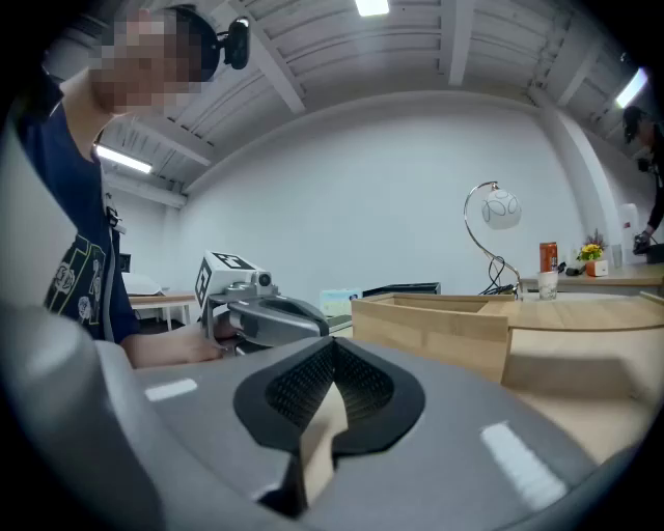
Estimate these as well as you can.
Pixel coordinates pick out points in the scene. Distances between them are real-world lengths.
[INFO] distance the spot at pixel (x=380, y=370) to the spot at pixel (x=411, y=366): 0.016m
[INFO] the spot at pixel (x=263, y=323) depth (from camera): 0.122m
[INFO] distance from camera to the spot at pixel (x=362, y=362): 0.076m
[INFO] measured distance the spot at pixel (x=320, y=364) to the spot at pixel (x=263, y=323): 0.063m
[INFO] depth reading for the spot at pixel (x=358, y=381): 0.078m
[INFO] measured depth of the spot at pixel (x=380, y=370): 0.064m
